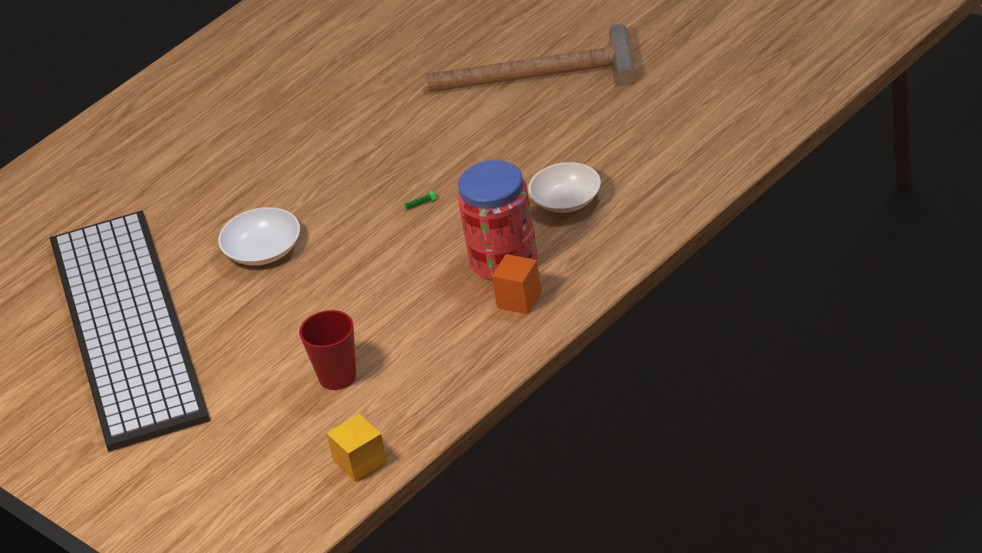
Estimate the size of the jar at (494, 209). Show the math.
Real size ≈ 12.3 cm
Edge pixels: (486, 160), (503, 256)
Size in the image = √((503 − 486)² + (256 − 160)²) = 97 px
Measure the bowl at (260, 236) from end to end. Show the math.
Real size ≈ 10.5 cm
Edge pixels: (219, 236), (298, 236)
Size in the image = 298 − 219 = 79 px
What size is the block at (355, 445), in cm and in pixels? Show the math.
Real size ≈ 6.7 cm
Edge pixels: (342, 423), (371, 471)
Size in the image = √((371 − 342)² + (471 − 423)²) = 56 px
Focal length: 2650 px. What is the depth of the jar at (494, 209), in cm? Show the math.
Distance from the camera = focal length × real size ÷ size in the image = 2650 × 12.3 ÷ 97 = 336.0 cm
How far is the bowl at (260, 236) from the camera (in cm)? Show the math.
Distance from the camera = focal length × real size ÷ size in the image = 2650 × 10.5 ÷ 79 = 352.2 cm
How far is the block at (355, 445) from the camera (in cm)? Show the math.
Distance from the camera = focal length × real size ÷ size in the image = 2650 × 6.7 ÷ 56 = 317.1 cm
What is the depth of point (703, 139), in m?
3.56
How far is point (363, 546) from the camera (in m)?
4.34
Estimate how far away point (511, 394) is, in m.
3.24
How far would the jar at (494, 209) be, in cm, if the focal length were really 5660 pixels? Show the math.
Distance from the camera = focal length × real size ÷ size in the image = 5660 × 12.3 ÷ 97 = 717.7 cm
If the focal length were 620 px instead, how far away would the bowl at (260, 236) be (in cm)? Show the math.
Distance from the camera = focal length × real size ÷ size in the image = 620 × 10.5 ÷ 79 = 82.4 cm
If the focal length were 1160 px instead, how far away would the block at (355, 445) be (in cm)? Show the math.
Distance from the camera = focal length × real size ÷ size in the image = 1160 × 6.7 ÷ 56 = 138.8 cm
